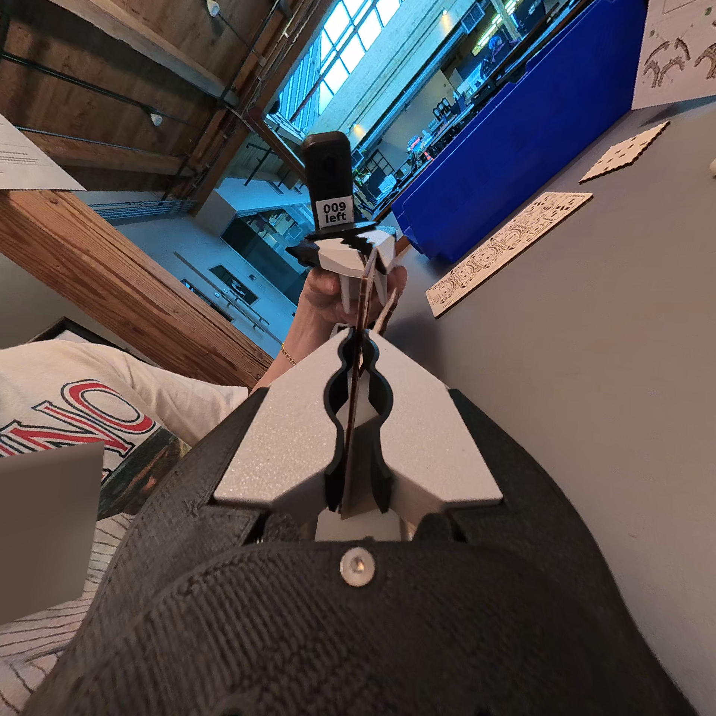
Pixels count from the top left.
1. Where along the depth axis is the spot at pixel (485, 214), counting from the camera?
around 37.0 centimetres
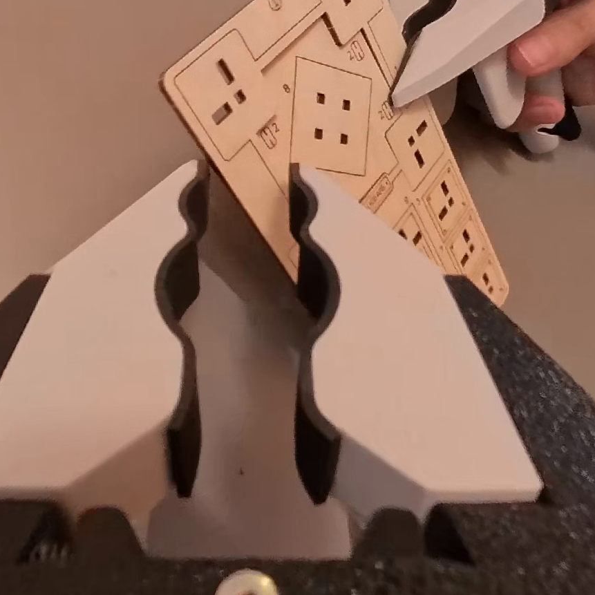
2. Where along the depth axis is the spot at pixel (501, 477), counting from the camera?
around 7.1 centimetres
